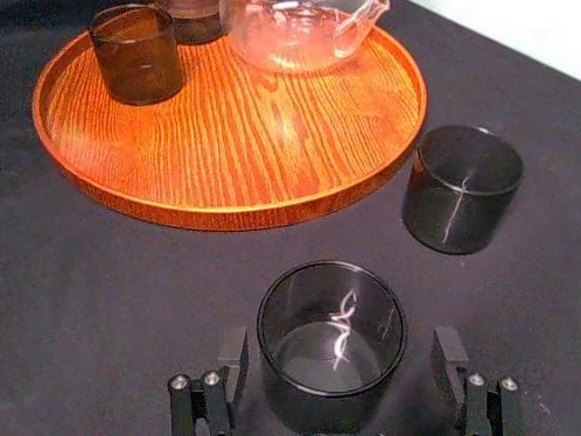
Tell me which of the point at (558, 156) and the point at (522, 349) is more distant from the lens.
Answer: Of the point at (558, 156) and the point at (522, 349), the one farther from the camera is the point at (558, 156).
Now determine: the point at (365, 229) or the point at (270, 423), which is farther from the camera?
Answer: Of the two, the point at (365, 229) and the point at (270, 423), the farther is the point at (365, 229).
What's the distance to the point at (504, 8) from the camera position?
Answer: The z-distance from the camera to the point at (504, 8) is 474 mm.
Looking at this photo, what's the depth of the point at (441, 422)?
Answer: From the viewpoint of this photo, the point at (441, 422) is 225 mm away.
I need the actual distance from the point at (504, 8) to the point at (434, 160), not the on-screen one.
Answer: The estimated distance from the point at (434, 160) to the point at (504, 8) is 284 mm.
